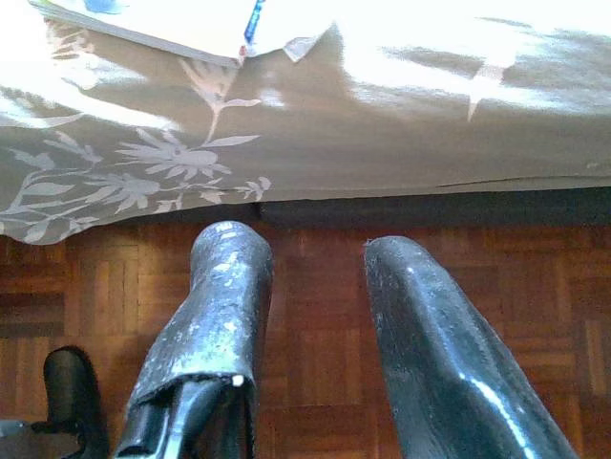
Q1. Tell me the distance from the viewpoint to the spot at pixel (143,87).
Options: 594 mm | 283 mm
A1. 283 mm

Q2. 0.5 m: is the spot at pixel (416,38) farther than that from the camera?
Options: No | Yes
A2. No

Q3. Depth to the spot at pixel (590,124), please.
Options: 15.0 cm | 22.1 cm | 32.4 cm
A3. 32.4 cm

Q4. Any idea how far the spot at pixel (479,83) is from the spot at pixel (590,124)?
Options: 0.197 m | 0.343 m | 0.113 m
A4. 0.113 m

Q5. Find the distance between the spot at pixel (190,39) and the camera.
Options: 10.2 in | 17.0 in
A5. 10.2 in

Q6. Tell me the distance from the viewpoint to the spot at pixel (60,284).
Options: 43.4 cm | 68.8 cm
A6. 68.8 cm

